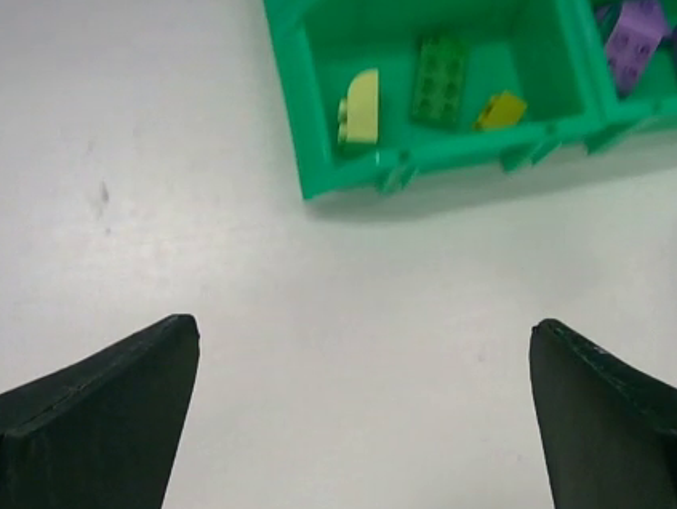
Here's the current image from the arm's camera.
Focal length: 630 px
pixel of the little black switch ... no little black switch visible
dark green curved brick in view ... no
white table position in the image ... (117, 106)
